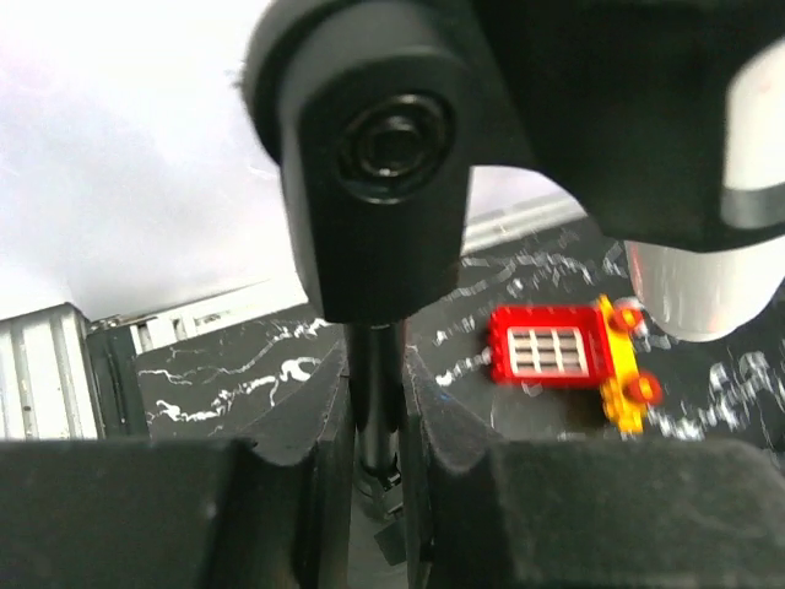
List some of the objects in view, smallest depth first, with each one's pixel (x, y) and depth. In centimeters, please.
- white ribbed metal part: [47, 388], 38.5 cm
- red yellow toy: [562, 346], 45.3 cm

